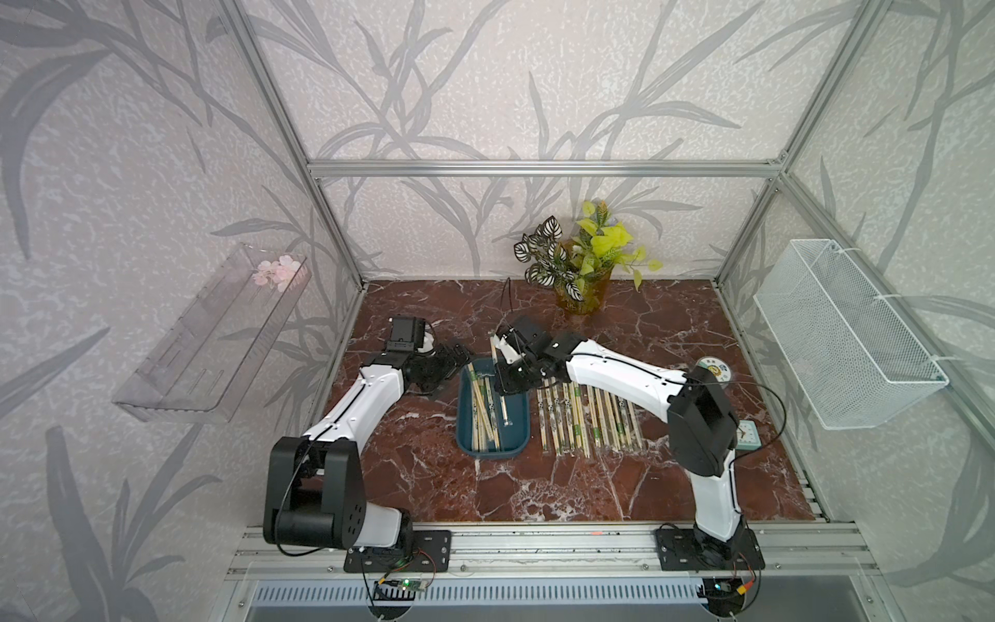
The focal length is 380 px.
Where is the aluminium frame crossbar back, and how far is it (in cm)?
(320, 169), 94.4 cm
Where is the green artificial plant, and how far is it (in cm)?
(597, 244), 97.8 cm
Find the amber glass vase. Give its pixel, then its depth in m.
(593, 287), 1.183 m
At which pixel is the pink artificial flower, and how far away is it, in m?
(279, 274), 0.779 m
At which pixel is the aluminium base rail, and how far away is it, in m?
(785, 551), 0.760 m
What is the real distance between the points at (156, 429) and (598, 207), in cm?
99.9
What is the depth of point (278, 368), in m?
0.889
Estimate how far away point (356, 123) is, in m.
0.892
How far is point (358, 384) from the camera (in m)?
0.565
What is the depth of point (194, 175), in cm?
66.1
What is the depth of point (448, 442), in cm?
89.5
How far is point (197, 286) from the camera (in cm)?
66.8
